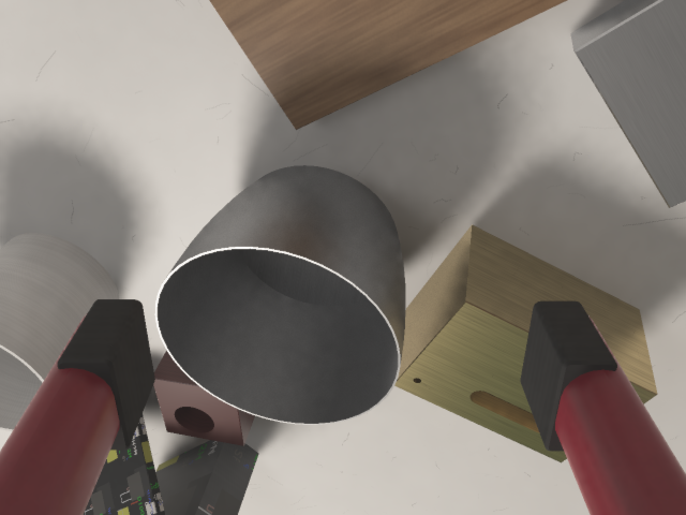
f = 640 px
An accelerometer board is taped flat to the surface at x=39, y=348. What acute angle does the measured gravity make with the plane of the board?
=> 3°
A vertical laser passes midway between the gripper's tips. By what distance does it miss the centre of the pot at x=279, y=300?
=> 15.3 centimetres
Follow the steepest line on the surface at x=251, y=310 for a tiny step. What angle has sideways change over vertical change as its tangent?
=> 12°
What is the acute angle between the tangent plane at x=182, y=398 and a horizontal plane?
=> 0°
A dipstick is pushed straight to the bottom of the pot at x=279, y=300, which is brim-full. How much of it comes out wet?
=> 8.2 centimetres
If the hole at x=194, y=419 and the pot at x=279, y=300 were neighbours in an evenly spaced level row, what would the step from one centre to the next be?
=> 16.8 centimetres
